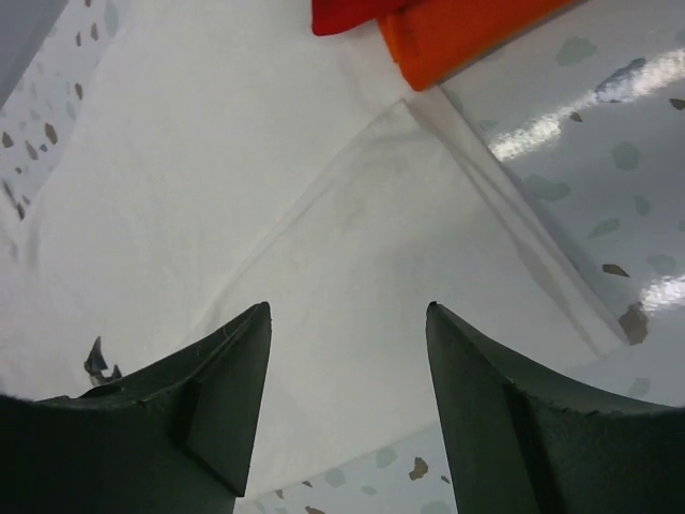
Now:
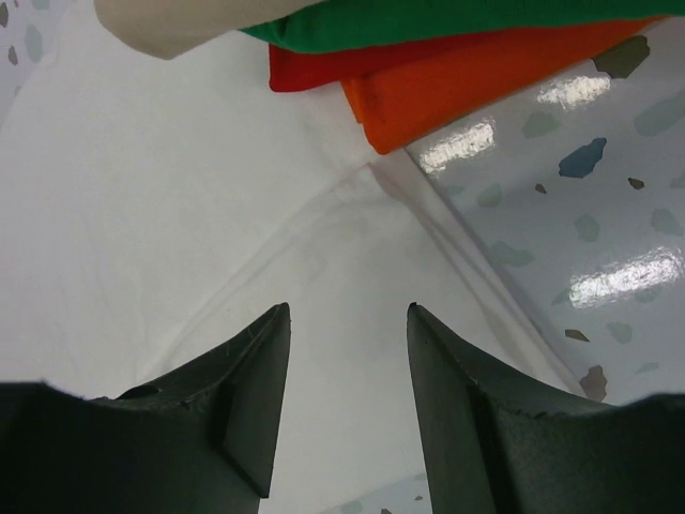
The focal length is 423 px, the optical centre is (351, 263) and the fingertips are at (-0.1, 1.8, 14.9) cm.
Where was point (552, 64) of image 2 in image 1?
out of view
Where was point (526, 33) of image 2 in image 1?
out of view
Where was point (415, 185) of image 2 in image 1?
[449, 122]
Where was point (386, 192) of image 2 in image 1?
[421, 129]
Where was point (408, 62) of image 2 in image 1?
out of view
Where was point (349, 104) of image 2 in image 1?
[385, 42]
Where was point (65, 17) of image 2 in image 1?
out of view
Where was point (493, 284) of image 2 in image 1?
[528, 219]
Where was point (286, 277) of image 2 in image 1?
[326, 220]
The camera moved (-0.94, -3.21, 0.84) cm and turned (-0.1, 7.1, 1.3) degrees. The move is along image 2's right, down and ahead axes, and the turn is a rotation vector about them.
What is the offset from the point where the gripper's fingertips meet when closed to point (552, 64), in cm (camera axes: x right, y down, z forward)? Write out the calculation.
In image 1: out of view, so can't triangulate
Depth ≈ 14.8 cm
Right of the camera ≈ 7.2 cm
Down from the camera ≈ -7.1 cm
From the fingertips = (right, down, depth) - fingertips = (7.2, -7.1, 14.8) - (-0.1, 1.8, 14.9) = (7.3, -8.9, -0.1) cm
Between the fingers? no
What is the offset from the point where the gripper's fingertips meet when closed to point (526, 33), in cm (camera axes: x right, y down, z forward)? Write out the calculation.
In image 1: out of view, so can't triangulate
Depth ≈ 14.3 cm
Right of the camera ≈ 6.0 cm
Down from the camera ≈ -7.9 cm
From the fingertips = (right, down, depth) - fingertips = (6.0, -7.9, 14.3) - (-0.1, 1.8, 14.9) = (6.1, -9.7, -0.6) cm
Between the fingers? no
